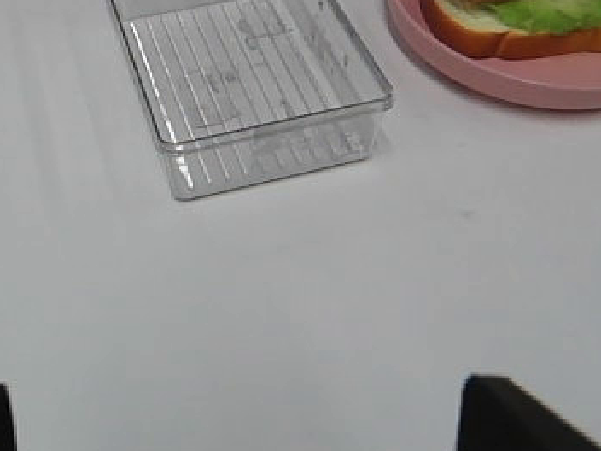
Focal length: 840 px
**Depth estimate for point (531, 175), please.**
roughly 49.6 cm

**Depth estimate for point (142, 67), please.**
roughly 54.1 cm

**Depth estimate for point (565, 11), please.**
roughly 55.0 cm

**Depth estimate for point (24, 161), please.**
roughly 48.2 cm

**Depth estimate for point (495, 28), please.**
roughly 54.4 cm

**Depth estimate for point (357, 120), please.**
roughly 46.8 cm

